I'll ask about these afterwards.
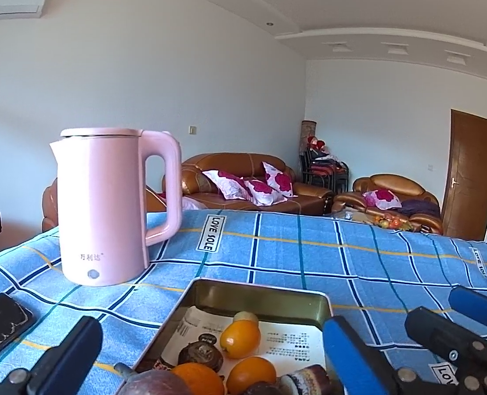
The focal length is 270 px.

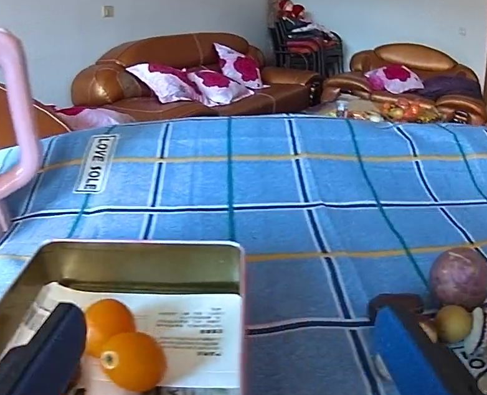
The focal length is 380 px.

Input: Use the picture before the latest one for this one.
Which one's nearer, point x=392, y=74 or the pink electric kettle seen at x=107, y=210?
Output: The pink electric kettle seen at x=107, y=210
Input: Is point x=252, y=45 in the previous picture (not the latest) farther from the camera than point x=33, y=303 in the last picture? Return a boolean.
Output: True
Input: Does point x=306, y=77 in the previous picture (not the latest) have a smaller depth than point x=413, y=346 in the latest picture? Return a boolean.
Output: False
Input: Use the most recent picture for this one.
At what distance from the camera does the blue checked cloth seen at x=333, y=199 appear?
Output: 1.3 ft
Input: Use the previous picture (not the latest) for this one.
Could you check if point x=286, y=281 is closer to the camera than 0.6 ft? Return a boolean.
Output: False
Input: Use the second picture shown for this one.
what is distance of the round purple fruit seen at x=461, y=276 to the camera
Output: 0.7 ft
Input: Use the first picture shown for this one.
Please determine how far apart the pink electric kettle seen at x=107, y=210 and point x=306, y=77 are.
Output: 16.4 ft
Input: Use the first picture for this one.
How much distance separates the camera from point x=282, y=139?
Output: 13.7 ft
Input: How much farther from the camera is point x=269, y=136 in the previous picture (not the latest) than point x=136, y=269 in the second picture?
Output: 11.8 ft
